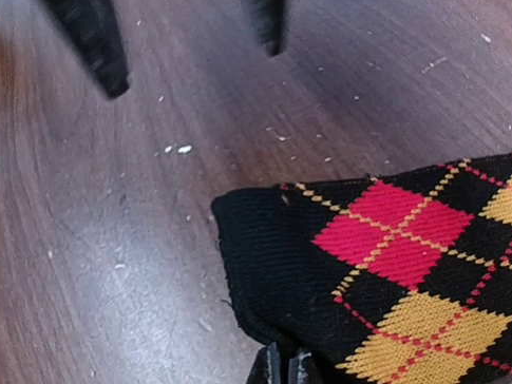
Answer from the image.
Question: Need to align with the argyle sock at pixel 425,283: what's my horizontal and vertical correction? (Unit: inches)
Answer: right 1.7 inches, up 0.6 inches

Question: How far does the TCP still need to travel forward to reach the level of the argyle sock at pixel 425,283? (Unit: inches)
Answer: approximately 0.6 inches

